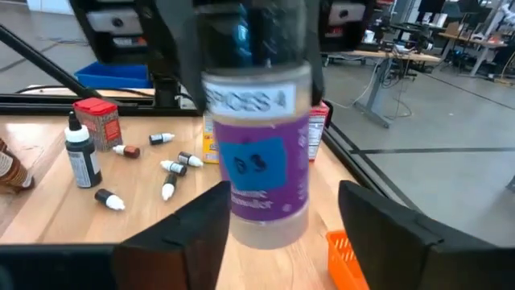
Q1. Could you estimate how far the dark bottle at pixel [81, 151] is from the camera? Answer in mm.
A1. 365 millimeters

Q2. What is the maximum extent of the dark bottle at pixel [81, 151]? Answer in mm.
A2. 115 millimeters

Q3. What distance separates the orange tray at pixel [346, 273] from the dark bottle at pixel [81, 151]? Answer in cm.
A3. 37.7 centimeters

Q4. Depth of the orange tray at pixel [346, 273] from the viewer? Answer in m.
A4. 0.273 meters

